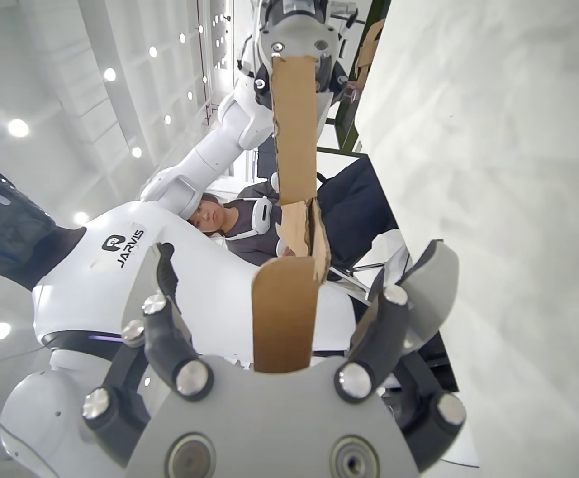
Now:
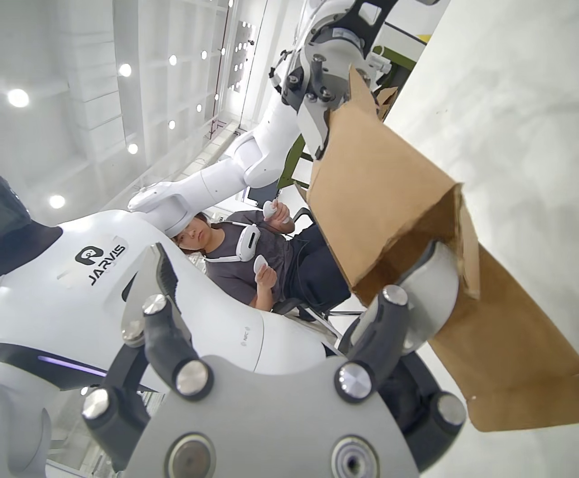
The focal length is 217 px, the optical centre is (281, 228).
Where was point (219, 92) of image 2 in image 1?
[206, 73]
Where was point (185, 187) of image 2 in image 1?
[185, 166]
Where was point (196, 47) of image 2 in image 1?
[172, 32]
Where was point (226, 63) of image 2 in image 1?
[207, 40]
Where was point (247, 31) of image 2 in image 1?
[221, 1]
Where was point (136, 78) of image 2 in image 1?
[122, 81]
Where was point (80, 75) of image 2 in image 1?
[70, 91]
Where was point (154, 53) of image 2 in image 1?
[133, 50]
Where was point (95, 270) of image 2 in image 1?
[121, 255]
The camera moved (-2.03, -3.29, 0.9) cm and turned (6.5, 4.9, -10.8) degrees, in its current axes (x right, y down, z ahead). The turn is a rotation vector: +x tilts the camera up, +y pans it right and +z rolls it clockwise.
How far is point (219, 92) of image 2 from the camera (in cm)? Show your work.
Match in image 1: (206, 73)
Lens distortion: small
Corrected for the turn = (206, 73) rotated by (-6.5, -4.9, 10.8) degrees = (218, 92)
Shift in x = 218 - 219 = -1 px, too small to triangulate
Depth by eye ≈ 671.9 cm
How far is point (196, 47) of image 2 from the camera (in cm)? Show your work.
Match in image 1: (172, 32)
Lens distortion: too large to triangulate
Depth by eye ≈ 530.3 cm
